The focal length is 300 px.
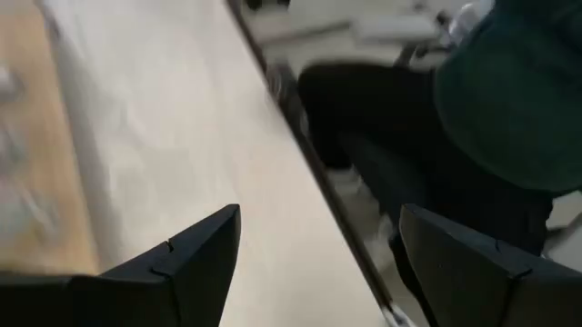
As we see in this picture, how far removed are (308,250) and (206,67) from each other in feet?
1.020

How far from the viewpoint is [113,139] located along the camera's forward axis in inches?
14.46

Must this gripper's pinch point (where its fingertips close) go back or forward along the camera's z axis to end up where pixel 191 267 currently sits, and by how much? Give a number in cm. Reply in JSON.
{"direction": "back", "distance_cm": 4.2}

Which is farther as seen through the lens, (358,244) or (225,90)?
(225,90)

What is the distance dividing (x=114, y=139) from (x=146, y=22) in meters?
0.232

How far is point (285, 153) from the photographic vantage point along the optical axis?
0.393 meters

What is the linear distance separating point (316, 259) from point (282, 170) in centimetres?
11.8

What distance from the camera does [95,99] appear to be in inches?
15.47

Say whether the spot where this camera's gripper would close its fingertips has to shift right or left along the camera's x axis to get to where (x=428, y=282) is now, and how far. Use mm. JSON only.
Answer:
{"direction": "right", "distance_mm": 31}

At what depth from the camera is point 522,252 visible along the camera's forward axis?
0.068 m

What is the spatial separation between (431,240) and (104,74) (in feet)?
1.570

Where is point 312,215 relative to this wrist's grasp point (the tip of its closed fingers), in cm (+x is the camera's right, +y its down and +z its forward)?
(1.1, 4.0, 24.6)

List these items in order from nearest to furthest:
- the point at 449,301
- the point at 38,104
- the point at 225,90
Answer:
the point at 449,301 → the point at 38,104 → the point at 225,90

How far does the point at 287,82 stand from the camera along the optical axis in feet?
1.266

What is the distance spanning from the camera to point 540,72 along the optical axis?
1.371ft

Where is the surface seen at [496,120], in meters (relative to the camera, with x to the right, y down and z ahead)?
(0.333, -0.076, 0.480)

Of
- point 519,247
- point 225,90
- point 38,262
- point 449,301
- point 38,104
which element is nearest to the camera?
point 449,301

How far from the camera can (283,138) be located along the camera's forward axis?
0.405m

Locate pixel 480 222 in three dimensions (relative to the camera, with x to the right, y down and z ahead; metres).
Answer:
(0.329, 0.099, 0.517)

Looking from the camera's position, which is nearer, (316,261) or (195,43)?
(316,261)

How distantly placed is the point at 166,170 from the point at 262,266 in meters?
0.164

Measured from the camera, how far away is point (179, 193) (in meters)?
0.345

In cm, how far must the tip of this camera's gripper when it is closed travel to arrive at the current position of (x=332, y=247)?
24.4

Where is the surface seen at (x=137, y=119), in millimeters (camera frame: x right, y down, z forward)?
(-207, -62, 387)

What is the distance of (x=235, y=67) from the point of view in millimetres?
458

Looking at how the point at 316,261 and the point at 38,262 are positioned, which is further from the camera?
the point at 316,261

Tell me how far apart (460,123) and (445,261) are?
1.740 ft
